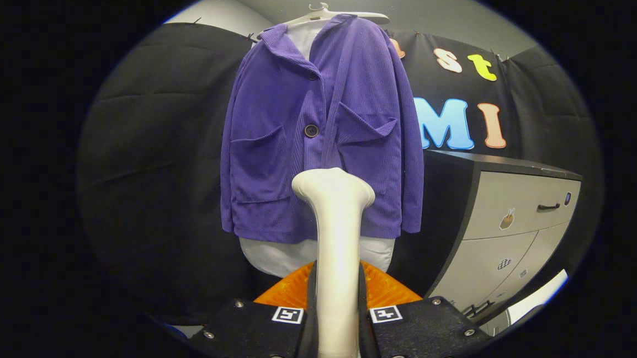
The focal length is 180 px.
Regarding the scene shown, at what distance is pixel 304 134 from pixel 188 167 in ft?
2.213

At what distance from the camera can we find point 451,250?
0.242 meters

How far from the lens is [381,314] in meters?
0.056

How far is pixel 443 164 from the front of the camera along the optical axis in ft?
0.968

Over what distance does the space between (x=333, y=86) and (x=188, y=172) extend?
728mm

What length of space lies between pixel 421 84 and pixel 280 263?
1060 millimetres

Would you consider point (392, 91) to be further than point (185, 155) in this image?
No

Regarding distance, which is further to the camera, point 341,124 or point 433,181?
point 433,181

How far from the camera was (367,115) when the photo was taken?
0.253 metres

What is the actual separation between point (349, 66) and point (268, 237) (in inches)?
15.11

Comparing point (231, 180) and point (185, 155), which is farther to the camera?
point (185, 155)

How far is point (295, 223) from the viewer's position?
1.018 feet

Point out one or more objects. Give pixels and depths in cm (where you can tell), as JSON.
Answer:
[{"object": "jacket", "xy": [287, 145], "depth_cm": 29.3}, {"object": "steamer", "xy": [335, 244], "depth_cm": 12.3}, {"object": "cabinet", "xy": [507, 227]}]

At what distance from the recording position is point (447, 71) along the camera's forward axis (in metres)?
0.643

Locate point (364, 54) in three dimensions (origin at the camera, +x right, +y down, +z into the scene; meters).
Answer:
(0.074, -0.257, 0.241)

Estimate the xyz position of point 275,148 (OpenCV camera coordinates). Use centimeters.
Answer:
(-7.4, -6.0, 30.1)

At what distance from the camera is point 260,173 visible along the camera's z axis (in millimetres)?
324

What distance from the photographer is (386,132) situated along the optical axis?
23.6cm
